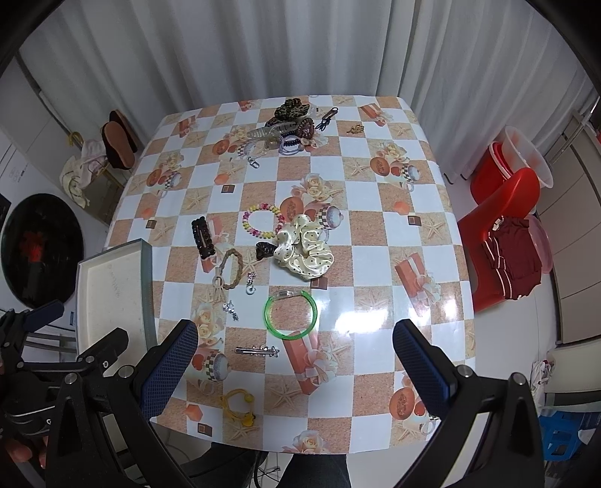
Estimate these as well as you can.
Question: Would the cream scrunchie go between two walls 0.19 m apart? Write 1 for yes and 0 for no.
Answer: 1

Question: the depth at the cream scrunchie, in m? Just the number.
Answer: 0.336

